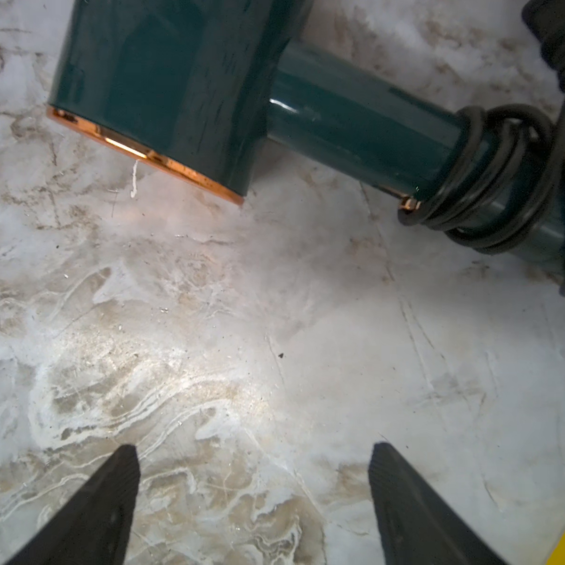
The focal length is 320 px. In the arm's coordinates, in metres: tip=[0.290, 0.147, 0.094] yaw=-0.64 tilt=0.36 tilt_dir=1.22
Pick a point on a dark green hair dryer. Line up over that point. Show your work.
Dark green hair dryer: pixel (184, 79)
Going straight down, the gripper lands at: (272, 361)
Gap right in the picture ~ -0.022 m
Gap up in the picture ~ 0.105 m
Picture right, in the arm's axes = (cos(yaw), sin(yaw)) = (cos(-0.64), sin(-0.64)) = (0.802, -0.597)
Picture up, in the arm's axes = (-sin(yaw), cos(yaw)) = (0.597, 0.802)
Move = gap right * picture right + gap up * picture up = -0.022 * (0.802, -0.597) + 0.105 * (0.597, 0.802) = (0.045, 0.097) m
New position = tip + move = (0.290, 0.147) + (0.045, 0.097) = (0.335, 0.244) m
Length of the move = sqrt(0.045**2 + 0.097**2) = 0.107 m
Lined up to begin with (within 0.02 m)? 0.107 >= 0.02, so no
